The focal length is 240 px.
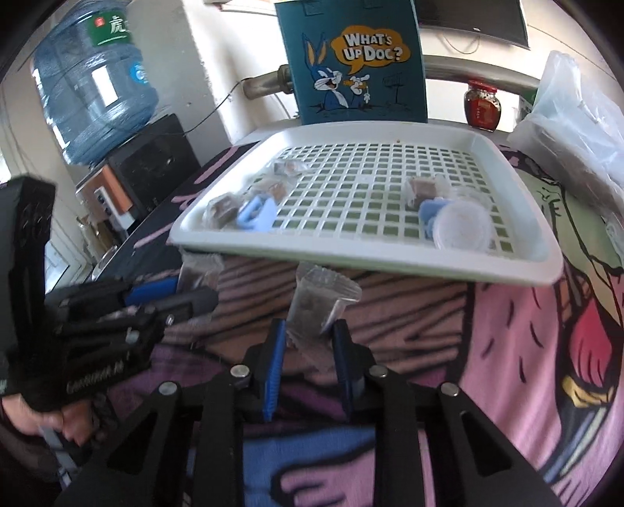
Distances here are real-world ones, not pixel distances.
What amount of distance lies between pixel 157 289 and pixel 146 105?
459 millimetres

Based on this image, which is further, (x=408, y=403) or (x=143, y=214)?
(x=143, y=214)

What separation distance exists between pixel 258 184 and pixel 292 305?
140 millimetres

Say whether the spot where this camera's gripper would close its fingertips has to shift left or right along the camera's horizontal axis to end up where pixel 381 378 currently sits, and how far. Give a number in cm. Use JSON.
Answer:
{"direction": "right", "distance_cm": 2.4}

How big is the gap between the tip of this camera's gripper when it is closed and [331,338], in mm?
18

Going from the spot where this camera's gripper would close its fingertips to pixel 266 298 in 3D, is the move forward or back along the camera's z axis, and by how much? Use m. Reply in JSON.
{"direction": "forward", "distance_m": 0.036}

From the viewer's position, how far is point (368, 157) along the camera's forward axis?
258mm

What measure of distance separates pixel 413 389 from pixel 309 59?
0.51 meters

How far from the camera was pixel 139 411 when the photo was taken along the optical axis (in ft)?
0.17

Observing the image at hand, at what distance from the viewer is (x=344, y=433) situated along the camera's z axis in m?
0.10

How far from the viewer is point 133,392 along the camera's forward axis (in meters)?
0.13

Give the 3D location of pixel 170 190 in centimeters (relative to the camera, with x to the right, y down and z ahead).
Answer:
(-29.9, -15.7, 43.8)

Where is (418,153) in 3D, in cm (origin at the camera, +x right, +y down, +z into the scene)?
(13.4, -13.3, 24.8)

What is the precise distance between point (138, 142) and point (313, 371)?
1.654 feet

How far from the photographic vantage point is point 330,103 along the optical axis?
1.294 ft

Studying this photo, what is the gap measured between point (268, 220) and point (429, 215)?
0.12m

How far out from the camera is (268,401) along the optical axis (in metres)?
0.07

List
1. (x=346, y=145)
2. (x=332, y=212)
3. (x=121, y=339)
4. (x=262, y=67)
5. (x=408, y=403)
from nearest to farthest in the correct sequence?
(x=408, y=403), (x=121, y=339), (x=332, y=212), (x=346, y=145), (x=262, y=67)

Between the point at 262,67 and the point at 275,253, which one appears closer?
the point at 275,253

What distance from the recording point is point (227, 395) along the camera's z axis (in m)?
0.06

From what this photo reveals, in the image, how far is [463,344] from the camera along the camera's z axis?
0.11 m

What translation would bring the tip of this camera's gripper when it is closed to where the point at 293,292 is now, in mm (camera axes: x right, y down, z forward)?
(-12, -16, 35)

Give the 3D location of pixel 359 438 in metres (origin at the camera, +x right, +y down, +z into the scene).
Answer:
(0.025, 0.086, 0.093)

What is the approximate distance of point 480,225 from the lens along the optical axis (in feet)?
0.40

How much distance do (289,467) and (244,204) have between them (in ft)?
0.64

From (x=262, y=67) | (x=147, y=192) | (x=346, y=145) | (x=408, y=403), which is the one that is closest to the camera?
(x=408, y=403)
